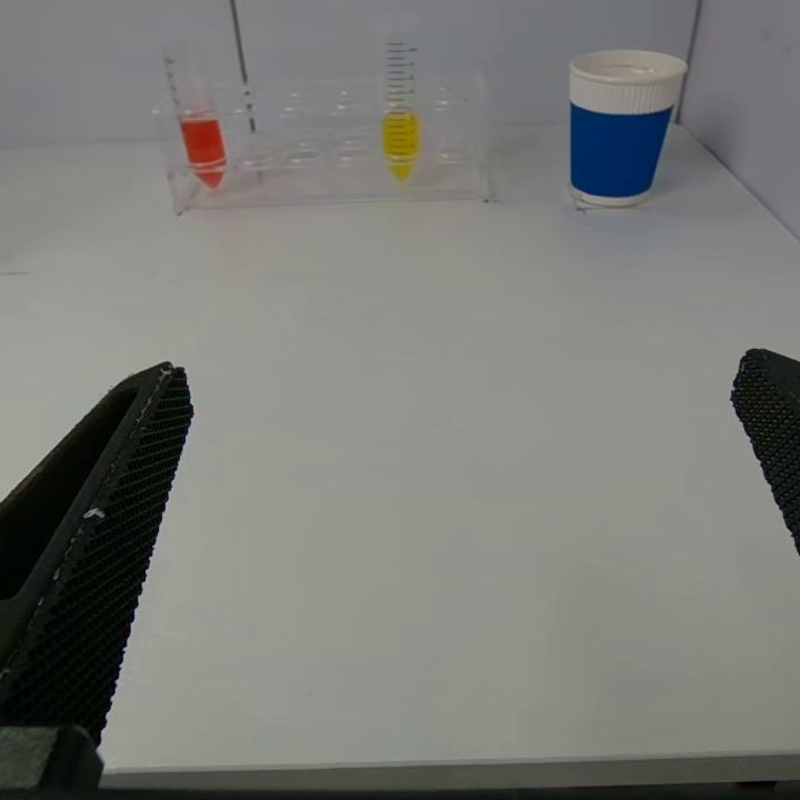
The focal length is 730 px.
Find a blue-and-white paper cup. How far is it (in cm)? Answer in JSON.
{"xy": [626, 81], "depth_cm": 45.6}
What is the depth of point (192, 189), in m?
0.54
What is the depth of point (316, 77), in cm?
65.3
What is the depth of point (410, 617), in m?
0.25
